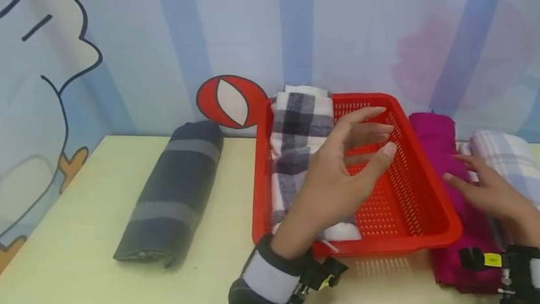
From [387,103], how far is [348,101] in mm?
74

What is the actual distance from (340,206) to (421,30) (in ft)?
1.268

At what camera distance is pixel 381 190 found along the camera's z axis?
58.1cm

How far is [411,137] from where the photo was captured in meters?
0.540

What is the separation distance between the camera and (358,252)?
1.287 ft

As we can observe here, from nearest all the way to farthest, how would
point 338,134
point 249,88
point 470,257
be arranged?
point 338,134 → point 470,257 → point 249,88

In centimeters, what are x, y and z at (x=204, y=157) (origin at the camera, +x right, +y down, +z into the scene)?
(-12.0, 1.1, 63.6)

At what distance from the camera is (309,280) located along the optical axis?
0.325 meters

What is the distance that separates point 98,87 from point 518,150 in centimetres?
78.4

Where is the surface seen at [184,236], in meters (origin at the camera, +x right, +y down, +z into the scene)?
(-0.126, 0.138, 0.528)

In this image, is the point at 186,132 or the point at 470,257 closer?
the point at 470,257

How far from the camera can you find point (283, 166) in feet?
1.747

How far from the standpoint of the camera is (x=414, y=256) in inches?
19.68

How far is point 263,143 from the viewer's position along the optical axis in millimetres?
552

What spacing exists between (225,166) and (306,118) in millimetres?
221

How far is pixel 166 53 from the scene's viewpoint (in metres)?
0.590

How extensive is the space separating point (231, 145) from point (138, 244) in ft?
1.086

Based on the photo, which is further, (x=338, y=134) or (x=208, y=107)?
(x=208, y=107)

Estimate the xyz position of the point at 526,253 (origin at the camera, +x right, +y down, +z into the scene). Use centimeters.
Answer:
(28.2, 12.4, 35.9)

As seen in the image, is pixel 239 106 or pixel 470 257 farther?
pixel 239 106

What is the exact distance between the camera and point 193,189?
57.5 cm

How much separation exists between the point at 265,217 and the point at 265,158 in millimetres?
117

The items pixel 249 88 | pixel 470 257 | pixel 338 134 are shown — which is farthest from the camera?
pixel 249 88
